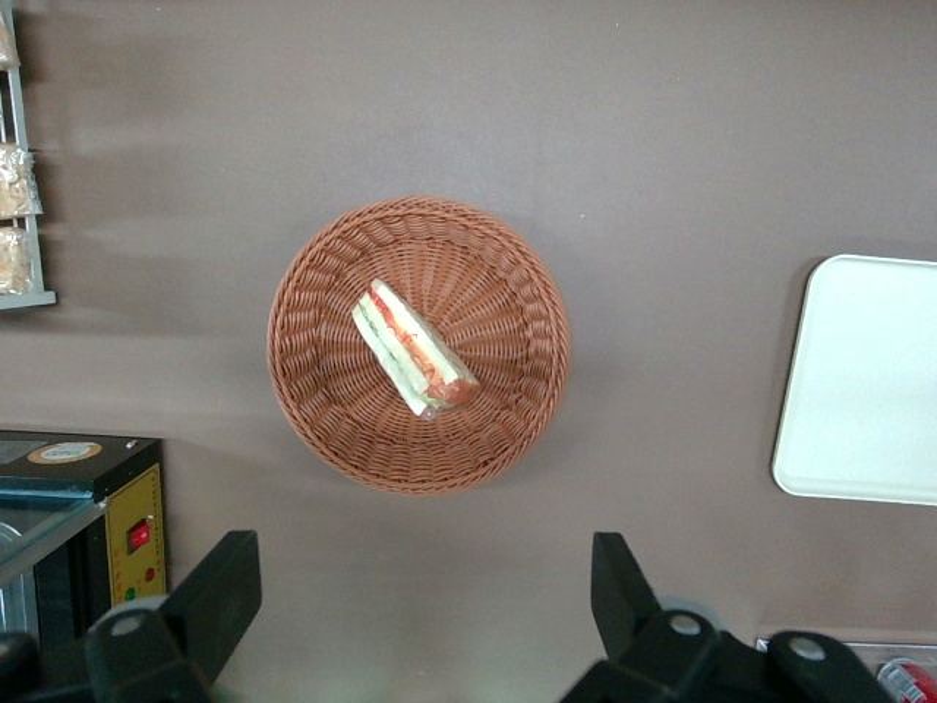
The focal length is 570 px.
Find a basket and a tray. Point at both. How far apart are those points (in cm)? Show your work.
Basket: at (420, 450), depth ≈ 60.3 cm
Tray: at (864, 384), depth ≈ 60.8 cm
Gap in the image plane ≈ 48.2 cm
Depth gap = 60.8 − 60.3 = 0.5 cm
Straight-line distance = √(gap in the image plane² + depth gap²) = √(48.2² + 0.5²) = 48.2 cm
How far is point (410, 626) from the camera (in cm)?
66.9
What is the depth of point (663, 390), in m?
0.613
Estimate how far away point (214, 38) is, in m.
0.547
